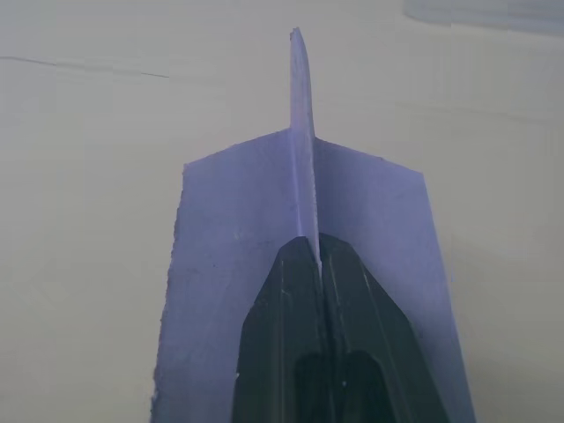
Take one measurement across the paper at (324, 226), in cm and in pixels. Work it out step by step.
Physical size ≈ 10.1 cm
Edge pixels: (174, 226), (433, 226)
Size in pixels = 433 − 174 = 259 px
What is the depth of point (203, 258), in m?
0.110
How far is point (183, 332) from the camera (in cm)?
9.7
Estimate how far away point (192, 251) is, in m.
0.114
